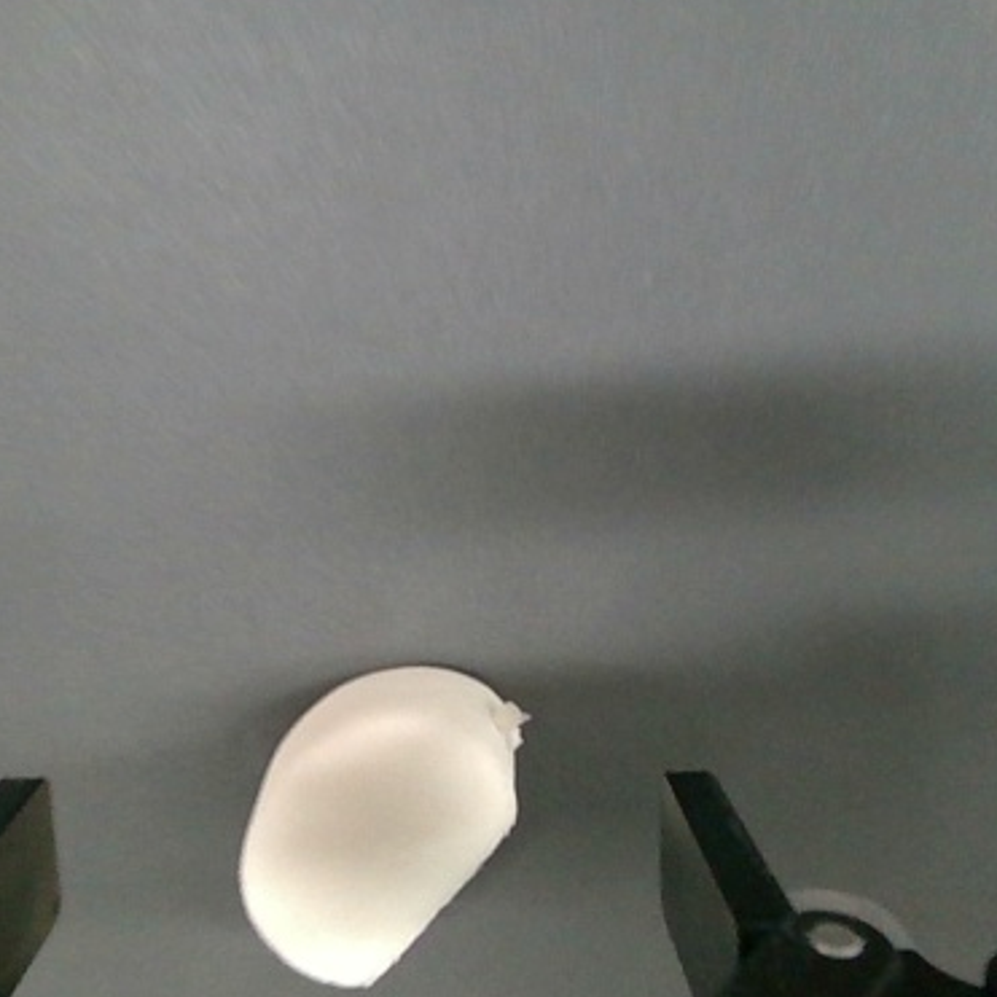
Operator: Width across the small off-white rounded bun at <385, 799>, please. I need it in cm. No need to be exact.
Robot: 7 cm, roughly.
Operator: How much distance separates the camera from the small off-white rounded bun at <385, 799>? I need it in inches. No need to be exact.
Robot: The camera is 8 in from the small off-white rounded bun at <385, 799>.
